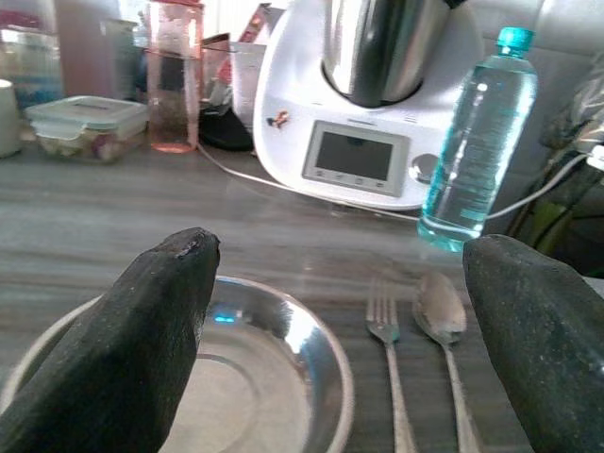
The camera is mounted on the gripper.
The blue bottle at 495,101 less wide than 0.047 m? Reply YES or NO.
NO
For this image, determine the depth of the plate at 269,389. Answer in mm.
approximately 216 mm
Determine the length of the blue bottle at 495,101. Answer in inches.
approximately 8.9 in
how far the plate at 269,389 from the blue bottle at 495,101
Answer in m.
approximately 0.328 m
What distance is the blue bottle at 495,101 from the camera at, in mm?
approximately 365 mm
